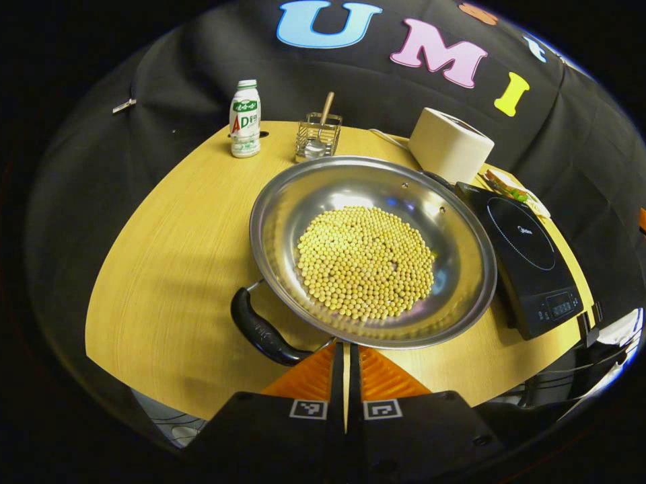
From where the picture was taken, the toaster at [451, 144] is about 346 mm away.
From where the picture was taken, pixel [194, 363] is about 151 mm away.
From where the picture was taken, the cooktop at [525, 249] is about 247 mm away.
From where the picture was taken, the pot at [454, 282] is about 212 mm away.
